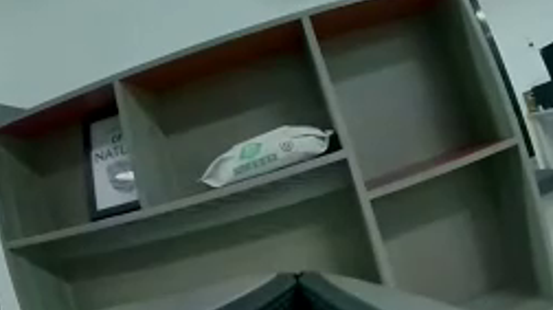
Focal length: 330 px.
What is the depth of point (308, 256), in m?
0.557
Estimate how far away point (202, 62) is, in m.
0.530
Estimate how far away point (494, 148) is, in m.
0.448
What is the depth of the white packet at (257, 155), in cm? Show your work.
Actual span ≈ 19.1 cm
Endpoints: (203, 176), (322, 132)
Span in pixels = √((322 − 203)² + (176 − 132)²) = 127 px
Distance from the camera = focal length × actual span / span in pixels = 330 × 19.1 / 127 = 49.6 cm
